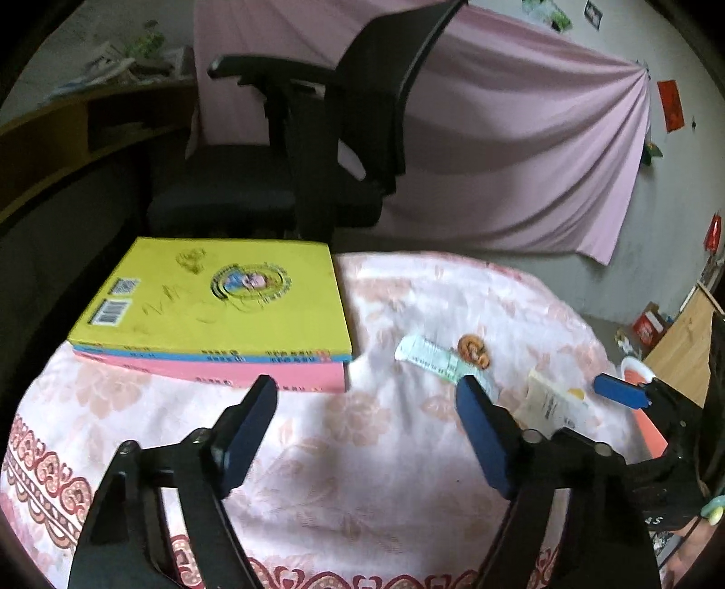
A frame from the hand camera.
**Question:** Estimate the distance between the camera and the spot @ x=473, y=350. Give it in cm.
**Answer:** That's 19.9 centimeters.

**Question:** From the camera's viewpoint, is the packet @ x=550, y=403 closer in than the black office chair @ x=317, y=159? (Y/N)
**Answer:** Y

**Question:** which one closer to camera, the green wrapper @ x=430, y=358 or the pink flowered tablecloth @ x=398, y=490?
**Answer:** The pink flowered tablecloth is closer.

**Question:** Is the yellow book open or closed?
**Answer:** Closed

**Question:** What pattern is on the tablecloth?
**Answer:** Pale pink flowers with a red scrolled border

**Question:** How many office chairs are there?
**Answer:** One

